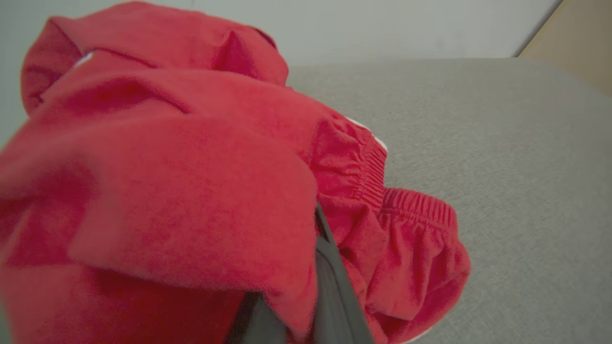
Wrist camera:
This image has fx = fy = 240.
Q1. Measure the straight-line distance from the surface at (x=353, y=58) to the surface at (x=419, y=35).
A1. The distance separating the surface at (x=353, y=58) and the surface at (x=419, y=35) is roughly 0.181 m.

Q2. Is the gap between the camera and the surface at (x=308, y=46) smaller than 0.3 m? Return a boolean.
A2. false

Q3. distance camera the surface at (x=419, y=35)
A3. The range from the camera to the surface at (x=419, y=35) is 0.584 m.

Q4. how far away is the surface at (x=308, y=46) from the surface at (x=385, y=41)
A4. From the surface at (x=385, y=41) to the surface at (x=308, y=46) it is 0.204 m.

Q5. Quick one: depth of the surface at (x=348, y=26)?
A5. Seen from the camera, the surface at (x=348, y=26) lies at a depth of 0.514 m.

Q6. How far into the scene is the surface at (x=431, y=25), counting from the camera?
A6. The surface at (x=431, y=25) has a depth from the camera of 0.565 m.

